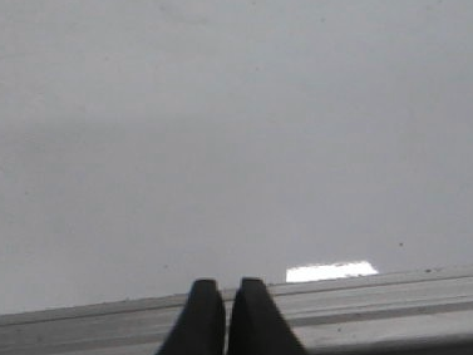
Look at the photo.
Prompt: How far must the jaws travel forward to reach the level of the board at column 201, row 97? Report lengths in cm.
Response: 7.6 centimetres

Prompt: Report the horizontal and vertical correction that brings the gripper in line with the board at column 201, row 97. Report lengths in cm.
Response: left: 0.6 centimetres; up: 2.3 centimetres

